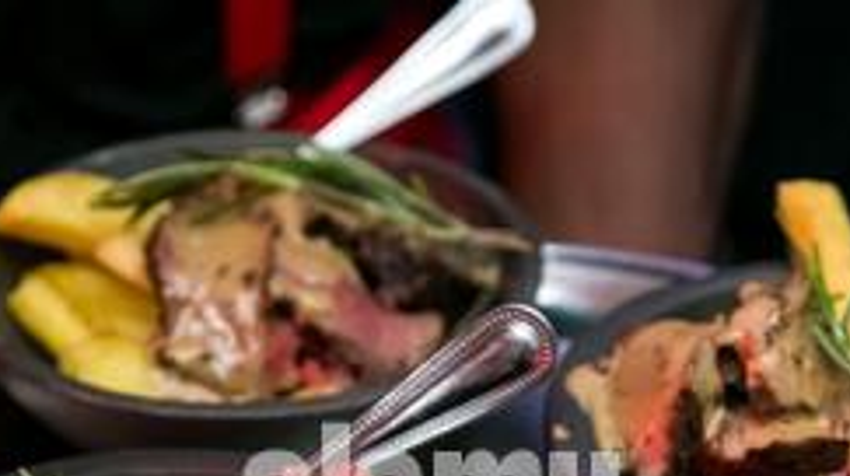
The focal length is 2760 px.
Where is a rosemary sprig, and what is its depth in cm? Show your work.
Pixel: (323, 183)
Edge pixels: (99, 194), (526, 239)
Span in the image = sqrt((526 - 99)^2 + (239 - 194)^2) = 429 px
Physical span: about 10.5 cm
Depth = focal length * physical span / span in the image = 2760 * 10.5 / 429 = 67.6 cm
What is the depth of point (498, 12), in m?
0.674
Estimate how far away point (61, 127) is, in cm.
75.2
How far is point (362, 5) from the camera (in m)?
0.759
